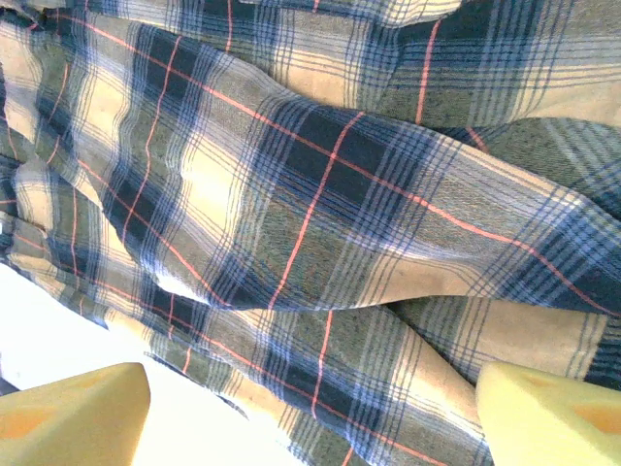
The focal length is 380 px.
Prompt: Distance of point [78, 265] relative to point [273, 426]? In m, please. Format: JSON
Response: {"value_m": 0.221}

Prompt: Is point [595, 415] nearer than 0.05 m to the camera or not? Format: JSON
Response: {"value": false}

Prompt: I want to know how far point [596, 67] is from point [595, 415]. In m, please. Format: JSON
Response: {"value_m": 0.137}

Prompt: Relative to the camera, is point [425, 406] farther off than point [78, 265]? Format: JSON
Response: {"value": false}

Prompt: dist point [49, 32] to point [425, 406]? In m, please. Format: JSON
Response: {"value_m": 0.388}

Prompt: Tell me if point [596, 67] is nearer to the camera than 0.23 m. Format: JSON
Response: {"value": true}

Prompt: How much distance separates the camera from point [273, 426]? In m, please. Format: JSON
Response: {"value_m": 0.264}

